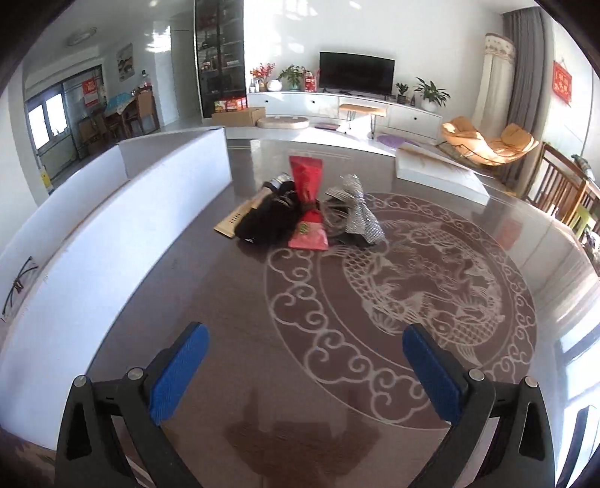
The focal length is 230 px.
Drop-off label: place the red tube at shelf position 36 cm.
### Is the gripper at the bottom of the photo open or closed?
It is open.

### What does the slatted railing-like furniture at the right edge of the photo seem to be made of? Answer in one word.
Wood

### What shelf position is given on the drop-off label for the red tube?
The label gives a shelf position of 36 cm.

### Between the point at pixel x=233, y=300 and the spot at pixel x=309, y=101, how far is it (cm)? Just the number.
287.9

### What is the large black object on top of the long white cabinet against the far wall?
It is a flat-screen television.

